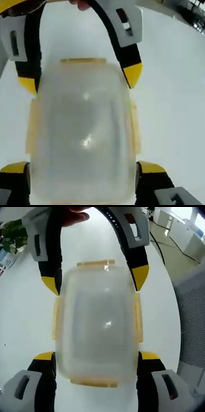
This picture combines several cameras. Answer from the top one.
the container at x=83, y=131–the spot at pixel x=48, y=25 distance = 13.6 in
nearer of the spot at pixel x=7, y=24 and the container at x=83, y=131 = the spot at pixel x=7, y=24
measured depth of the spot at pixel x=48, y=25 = 11.6 in
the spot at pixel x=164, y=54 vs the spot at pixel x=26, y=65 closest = the spot at pixel x=26, y=65
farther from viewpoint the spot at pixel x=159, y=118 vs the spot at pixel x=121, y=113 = the spot at pixel x=159, y=118
